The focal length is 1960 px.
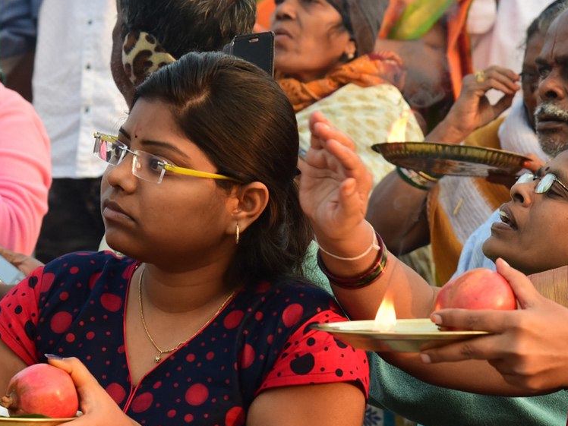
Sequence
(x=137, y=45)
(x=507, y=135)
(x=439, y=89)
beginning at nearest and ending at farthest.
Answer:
(x=137, y=45) → (x=507, y=135) → (x=439, y=89)

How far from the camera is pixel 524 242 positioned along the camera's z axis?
188 inches

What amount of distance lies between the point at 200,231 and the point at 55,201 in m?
4.75

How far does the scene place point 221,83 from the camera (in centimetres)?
382

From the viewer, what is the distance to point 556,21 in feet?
20.9

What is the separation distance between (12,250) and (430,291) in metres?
2.30

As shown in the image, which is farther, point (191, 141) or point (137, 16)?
point (137, 16)

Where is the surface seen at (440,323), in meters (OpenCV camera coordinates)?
(0.20, 0.14, 2.53)

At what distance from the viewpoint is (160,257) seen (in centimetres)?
370

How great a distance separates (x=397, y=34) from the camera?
27.9 ft

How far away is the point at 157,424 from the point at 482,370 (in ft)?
2.02

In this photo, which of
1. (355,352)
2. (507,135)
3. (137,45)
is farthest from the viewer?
(507,135)

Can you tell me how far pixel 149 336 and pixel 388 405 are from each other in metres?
0.72

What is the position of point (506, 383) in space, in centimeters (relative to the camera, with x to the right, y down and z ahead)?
(41, 32, 363)

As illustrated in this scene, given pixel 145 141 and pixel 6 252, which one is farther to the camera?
pixel 6 252

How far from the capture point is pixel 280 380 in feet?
11.2

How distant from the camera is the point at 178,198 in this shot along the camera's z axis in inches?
144

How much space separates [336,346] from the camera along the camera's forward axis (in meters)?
3.46

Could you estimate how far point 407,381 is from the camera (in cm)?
422

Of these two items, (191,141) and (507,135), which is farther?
(507,135)

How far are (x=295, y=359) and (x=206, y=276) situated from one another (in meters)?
0.46

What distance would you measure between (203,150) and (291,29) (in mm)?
3616

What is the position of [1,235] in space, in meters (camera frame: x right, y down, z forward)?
(-0.83, 0.06, 5.81)
